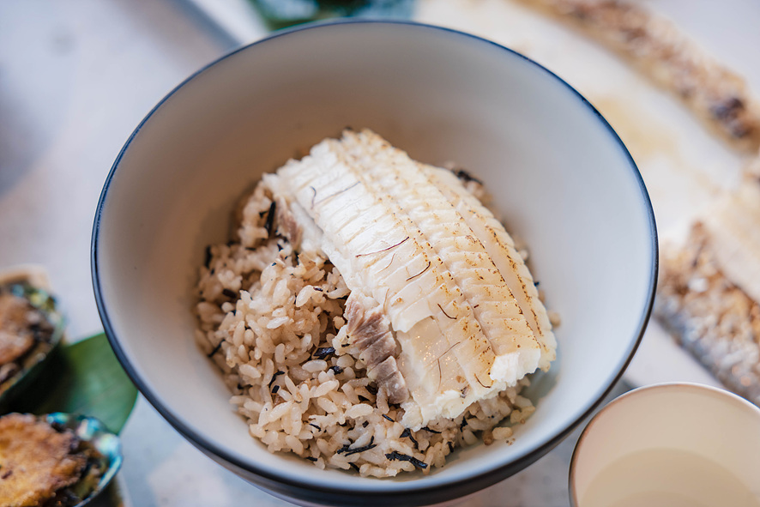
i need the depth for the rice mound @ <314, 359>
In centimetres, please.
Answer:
Around 15.7 cm.
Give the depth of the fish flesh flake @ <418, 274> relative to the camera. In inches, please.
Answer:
Around 5.9 in.
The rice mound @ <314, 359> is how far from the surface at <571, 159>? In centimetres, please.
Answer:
Around 7.7 cm.
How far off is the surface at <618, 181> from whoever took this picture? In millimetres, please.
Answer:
Around 158 mm.
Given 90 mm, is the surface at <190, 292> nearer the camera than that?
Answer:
Nope.
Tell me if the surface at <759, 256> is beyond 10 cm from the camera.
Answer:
Yep.
